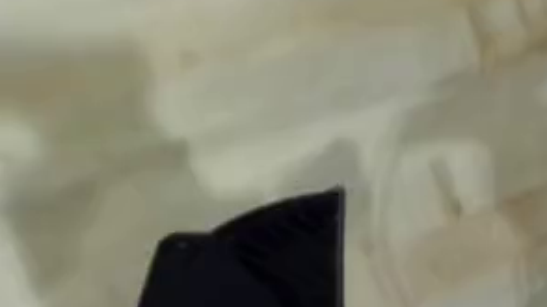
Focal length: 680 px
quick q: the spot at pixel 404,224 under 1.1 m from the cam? Yes
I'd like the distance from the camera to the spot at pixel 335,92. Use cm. 42.6 cm from the camera.
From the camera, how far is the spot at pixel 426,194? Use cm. It's roughly 45.0 cm from the lens.
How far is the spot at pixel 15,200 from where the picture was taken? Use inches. It's roughly 14.2 in from the lens.
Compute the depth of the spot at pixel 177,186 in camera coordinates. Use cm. Close to 39.0 cm.
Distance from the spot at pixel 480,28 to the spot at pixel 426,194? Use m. They're about 0.125 m apart.
